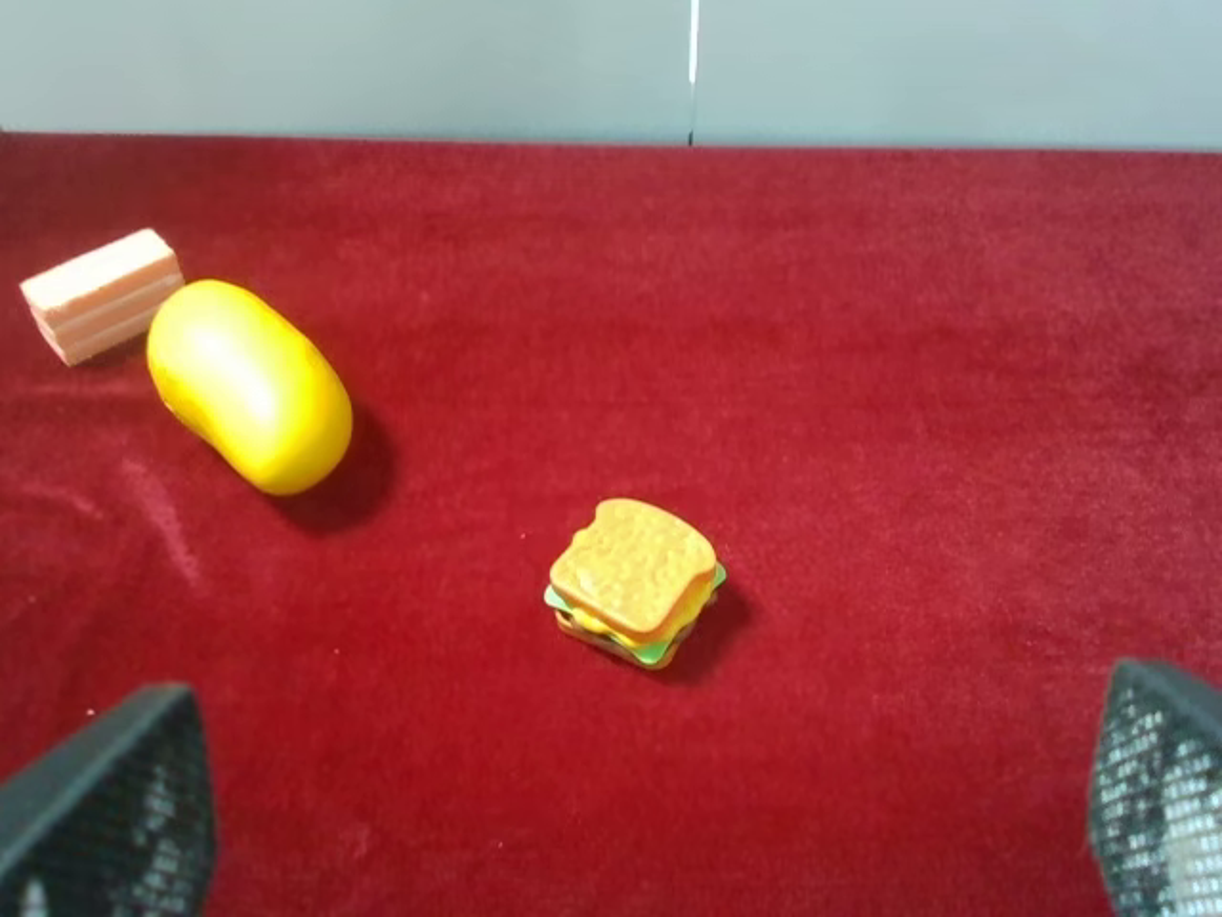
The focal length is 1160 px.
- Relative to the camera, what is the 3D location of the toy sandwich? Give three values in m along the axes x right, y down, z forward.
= [0.008, 0.043, 0.426]
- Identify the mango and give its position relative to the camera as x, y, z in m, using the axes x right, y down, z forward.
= [-0.144, -0.030, 0.463]
